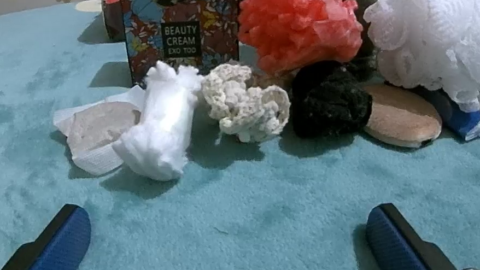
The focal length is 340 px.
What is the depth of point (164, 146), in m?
0.116
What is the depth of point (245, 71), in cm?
13.9
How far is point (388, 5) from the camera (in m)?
0.158
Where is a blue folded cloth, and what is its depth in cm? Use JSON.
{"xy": [467, 117], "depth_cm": 14.8}
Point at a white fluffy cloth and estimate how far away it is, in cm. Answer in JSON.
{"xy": [161, 125], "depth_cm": 12.0}
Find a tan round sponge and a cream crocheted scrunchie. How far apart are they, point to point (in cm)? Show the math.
Tan round sponge: pixel (404, 114), depth ≈ 15.4 cm
Cream crocheted scrunchie: pixel (246, 100), depth ≈ 13.0 cm
Difference across the image ≈ 8.3 cm
Depth difference = 15.4 - 13.0 = 2.4 cm
Total distance = √(difference across the image² + depth difference²) = √(8.3² + 2.4²) = 8.6 cm
